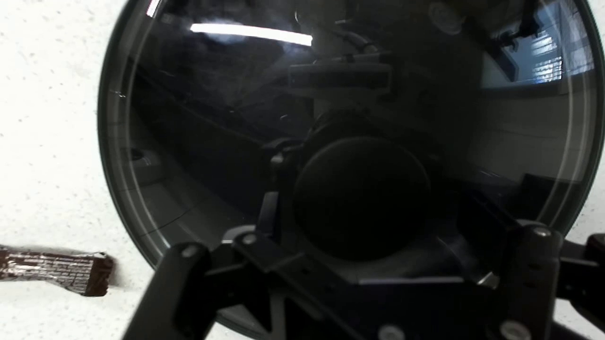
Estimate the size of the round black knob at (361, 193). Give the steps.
True size ≈ 5.4 cm
Opposite edges: (329, 252), (390, 141)
Size in pixels = √((390 − 329)² + (252 − 141)²) = 127 px
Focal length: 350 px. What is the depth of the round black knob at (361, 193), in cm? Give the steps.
Depth = focal length × true size / size in pixels = 350 × 5.4 / 127 = 14.9 cm
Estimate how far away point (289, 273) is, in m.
0.090
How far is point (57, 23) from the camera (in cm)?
23.3
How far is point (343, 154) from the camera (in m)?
0.142
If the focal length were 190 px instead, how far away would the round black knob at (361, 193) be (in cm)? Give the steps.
Depth = focal length × true size / size in pixels = 190 × 5.4 / 127 = 8.1 cm
